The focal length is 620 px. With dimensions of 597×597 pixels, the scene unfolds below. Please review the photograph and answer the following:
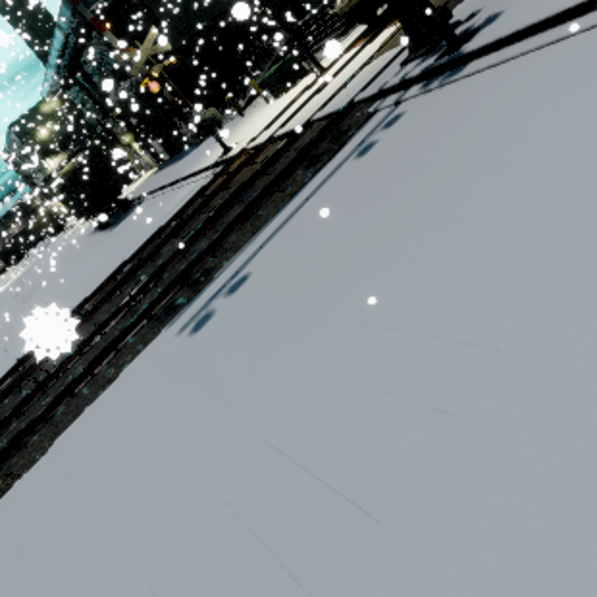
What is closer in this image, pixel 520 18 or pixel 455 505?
pixel 455 505

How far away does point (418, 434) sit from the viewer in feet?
14.6

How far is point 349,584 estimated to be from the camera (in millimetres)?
3944

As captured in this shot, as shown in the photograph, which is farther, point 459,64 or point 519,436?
point 459,64

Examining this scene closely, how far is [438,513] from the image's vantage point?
3.86 meters

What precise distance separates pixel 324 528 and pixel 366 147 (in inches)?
301

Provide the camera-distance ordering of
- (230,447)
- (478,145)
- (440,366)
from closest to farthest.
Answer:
(440,366), (230,447), (478,145)

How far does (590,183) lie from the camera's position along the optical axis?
5200 millimetres

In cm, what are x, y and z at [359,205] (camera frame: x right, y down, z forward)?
(84, -138, 872)

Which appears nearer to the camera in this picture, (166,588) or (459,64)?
(166,588)

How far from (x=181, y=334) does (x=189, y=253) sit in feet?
13.2

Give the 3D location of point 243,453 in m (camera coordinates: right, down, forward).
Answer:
(-0.51, 1.32, 5.83)

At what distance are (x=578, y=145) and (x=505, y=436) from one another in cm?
325

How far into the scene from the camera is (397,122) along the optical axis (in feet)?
34.7

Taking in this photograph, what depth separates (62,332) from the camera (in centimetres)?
193

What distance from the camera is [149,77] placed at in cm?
1988

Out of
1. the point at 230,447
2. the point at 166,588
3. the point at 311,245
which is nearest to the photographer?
the point at 166,588

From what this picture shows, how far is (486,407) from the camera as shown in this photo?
4.19 meters

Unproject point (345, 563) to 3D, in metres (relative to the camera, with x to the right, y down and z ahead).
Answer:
(0.26, 1.53, 4.08)

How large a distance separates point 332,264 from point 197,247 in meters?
6.44

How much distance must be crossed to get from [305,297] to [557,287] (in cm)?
346

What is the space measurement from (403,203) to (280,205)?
4.39 metres

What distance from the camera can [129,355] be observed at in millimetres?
10766
